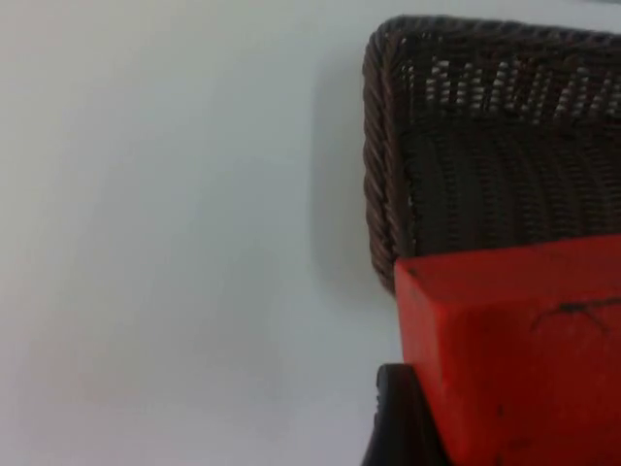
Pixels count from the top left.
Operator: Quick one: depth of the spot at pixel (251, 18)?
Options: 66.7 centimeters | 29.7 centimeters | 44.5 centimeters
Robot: 44.5 centimeters
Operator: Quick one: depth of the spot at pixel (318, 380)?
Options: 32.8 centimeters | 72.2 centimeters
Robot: 32.8 centimeters
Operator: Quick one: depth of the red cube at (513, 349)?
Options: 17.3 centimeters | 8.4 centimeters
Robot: 8.4 centimeters
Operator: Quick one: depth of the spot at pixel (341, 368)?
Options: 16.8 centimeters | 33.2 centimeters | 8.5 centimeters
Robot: 33.2 centimeters
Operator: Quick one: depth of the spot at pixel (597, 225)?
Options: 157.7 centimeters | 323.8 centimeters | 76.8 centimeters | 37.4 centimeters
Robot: 37.4 centimeters
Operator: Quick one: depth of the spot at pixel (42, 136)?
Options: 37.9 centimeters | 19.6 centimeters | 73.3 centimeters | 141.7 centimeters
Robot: 37.9 centimeters
